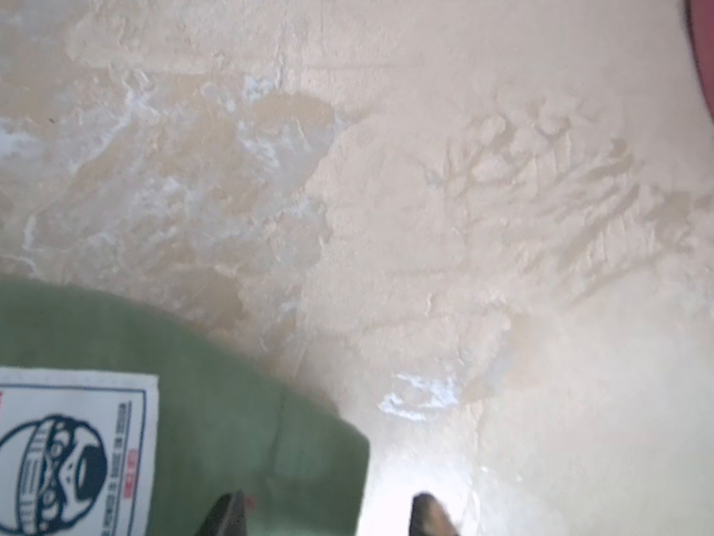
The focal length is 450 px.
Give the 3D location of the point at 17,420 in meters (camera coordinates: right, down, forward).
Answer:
(-0.071, 0.030, 0.090)

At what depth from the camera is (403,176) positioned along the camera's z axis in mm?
133

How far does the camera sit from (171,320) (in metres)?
0.109

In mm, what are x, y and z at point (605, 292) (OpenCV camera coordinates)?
(81, 7, 153)

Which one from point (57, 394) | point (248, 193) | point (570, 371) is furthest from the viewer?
point (570, 371)

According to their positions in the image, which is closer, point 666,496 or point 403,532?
point 403,532

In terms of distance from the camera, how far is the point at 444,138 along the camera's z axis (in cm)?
13.8

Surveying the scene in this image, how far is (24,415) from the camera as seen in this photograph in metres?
0.091

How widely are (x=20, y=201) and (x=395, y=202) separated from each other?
0.097 m

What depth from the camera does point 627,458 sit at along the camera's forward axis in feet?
0.505

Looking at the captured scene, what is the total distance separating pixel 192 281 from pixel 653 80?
0.165m

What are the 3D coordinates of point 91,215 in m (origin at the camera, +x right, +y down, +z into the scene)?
(-0.067, -0.012, 0.108)

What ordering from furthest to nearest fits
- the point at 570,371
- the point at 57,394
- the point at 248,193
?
1. the point at 570,371
2. the point at 248,193
3. the point at 57,394

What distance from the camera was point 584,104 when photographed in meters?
0.153

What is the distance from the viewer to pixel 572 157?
0.151m

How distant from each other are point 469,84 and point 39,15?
118 mm

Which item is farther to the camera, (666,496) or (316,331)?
(666,496)

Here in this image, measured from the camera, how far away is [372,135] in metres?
0.131

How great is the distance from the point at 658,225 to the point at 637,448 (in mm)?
70

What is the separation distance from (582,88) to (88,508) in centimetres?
17.8

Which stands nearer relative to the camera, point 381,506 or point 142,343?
point 142,343

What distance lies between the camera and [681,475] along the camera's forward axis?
16.0 cm

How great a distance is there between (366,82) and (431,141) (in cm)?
2.5
